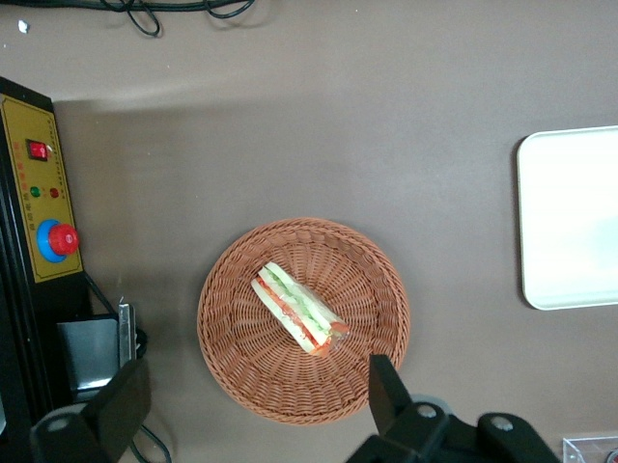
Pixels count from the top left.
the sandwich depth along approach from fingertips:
12.1 in
